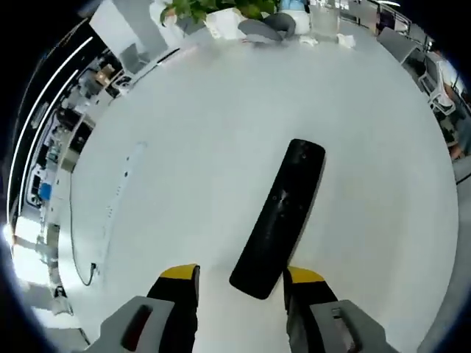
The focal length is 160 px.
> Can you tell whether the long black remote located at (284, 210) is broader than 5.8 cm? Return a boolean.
False
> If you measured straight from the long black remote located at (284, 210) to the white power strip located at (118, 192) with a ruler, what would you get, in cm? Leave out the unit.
26.2
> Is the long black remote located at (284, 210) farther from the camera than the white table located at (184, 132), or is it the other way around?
white table
